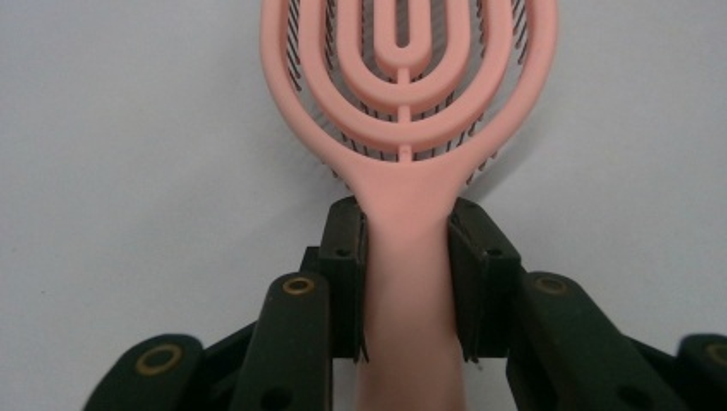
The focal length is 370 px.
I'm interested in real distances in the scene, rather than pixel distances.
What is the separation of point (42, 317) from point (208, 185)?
0.204 feet

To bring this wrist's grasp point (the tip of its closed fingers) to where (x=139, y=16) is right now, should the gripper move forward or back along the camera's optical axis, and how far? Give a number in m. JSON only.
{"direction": "forward", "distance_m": 0.027}

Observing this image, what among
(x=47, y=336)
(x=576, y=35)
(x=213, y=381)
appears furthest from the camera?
(x=576, y=35)

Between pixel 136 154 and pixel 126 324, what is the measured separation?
0.181ft

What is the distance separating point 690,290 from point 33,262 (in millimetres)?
198

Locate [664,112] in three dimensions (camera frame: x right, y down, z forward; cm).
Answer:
(9.9, -3.1, 12.2)

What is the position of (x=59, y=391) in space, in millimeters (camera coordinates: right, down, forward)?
(-87, 53, 105)

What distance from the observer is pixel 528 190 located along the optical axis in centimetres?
11.7

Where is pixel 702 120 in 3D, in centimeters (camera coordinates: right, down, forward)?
(11.1, -2.8, 12.1)

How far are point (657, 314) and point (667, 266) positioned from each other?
0.015 m

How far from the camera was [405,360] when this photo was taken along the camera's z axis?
7.4 cm

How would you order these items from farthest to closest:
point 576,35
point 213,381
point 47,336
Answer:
point 576,35 > point 47,336 > point 213,381

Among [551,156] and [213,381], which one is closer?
[213,381]

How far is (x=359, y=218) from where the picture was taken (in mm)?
81

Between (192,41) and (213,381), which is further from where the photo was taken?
(192,41)

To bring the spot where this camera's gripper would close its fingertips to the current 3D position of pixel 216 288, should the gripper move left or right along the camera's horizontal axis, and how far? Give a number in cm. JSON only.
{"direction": "left", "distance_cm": 5.4}

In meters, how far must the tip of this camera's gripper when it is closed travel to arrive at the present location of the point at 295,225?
0.031

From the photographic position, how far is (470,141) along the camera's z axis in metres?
0.081

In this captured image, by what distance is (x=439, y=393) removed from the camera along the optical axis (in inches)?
2.85

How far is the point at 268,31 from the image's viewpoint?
0.084 m

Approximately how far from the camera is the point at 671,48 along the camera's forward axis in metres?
0.128

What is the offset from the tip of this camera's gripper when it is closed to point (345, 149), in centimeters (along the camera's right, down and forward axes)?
(-1.4, -2.0, -3.1)

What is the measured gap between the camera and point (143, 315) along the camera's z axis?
0.110m

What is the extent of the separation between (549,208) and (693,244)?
0.140 feet

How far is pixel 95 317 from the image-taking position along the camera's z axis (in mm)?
111

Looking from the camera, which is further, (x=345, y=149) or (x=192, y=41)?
(x=192, y=41)

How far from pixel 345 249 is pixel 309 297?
11mm
